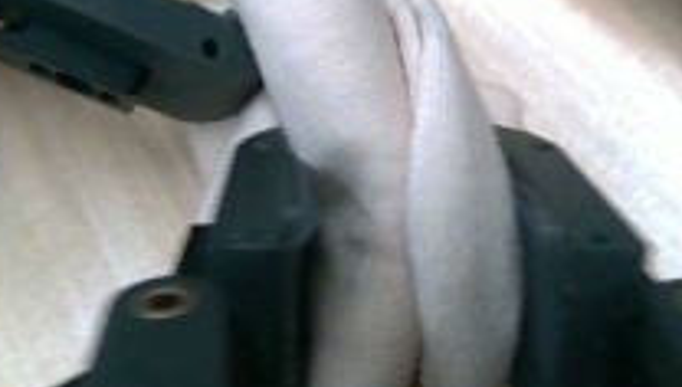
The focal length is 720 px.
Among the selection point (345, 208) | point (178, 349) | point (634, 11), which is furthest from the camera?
point (634, 11)

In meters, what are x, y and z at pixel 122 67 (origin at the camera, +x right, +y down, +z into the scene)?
(-0.031, -0.018, 0.101)

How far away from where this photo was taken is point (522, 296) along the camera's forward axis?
7.6 centimetres

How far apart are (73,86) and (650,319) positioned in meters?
0.082

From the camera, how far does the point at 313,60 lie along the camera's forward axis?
0.280ft

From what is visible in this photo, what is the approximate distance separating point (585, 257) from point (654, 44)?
6.0 centimetres

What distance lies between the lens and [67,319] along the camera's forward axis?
137 millimetres

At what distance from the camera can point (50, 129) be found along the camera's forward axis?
5.99 inches

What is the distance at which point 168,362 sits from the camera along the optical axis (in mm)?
58

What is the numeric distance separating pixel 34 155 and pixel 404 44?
3.87 inches

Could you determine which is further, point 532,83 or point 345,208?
point 532,83

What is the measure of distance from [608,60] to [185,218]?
7.9cm

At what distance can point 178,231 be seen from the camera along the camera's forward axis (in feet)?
0.439

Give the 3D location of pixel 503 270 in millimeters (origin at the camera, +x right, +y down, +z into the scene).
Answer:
(17, 8, 76)

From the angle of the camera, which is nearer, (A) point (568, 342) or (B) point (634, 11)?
(A) point (568, 342)

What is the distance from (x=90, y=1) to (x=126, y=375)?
5.6 centimetres

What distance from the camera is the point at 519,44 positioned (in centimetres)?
12.0

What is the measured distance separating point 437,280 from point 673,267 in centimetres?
4.7

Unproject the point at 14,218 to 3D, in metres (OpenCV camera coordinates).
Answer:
(-0.068, 0.005, 0.149)

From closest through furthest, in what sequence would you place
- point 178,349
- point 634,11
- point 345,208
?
point 178,349
point 345,208
point 634,11

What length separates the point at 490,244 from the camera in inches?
2.99

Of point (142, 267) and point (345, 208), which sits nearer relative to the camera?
point (345, 208)

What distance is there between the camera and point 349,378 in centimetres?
7.6
